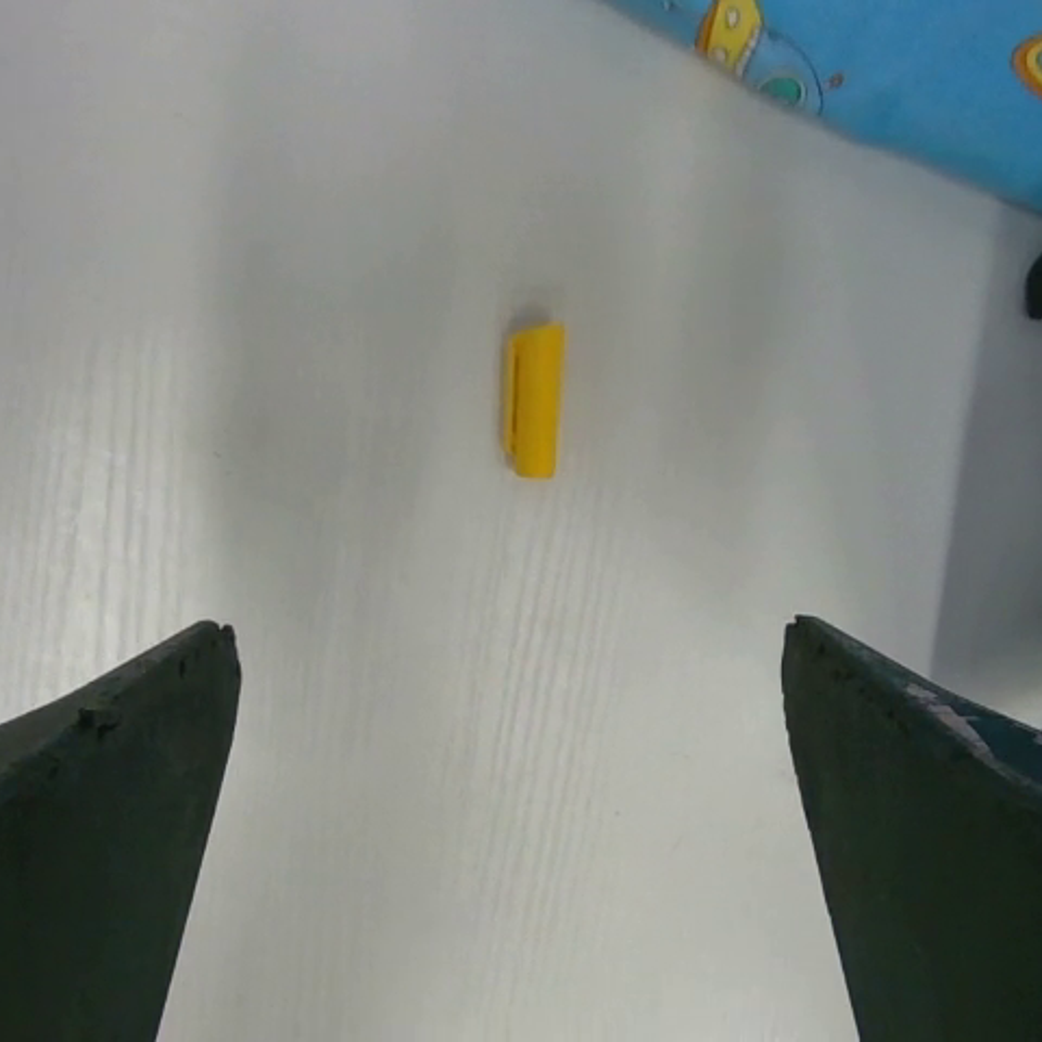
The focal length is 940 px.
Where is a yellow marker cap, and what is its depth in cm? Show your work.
Pixel: (539, 346)
Opposite edges: (527, 476), (537, 326)
Size in pixels = sqrt((537 - 527)^2 + (476 - 326)^2) = 150 px
Real size ≈ 4.0 cm
Distance = focal length * real size / size in pixels = 940 * 4.0 / 150 = 25.1 cm
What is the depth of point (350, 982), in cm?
27.9
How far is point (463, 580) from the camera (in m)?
0.267
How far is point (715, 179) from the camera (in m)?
0.265
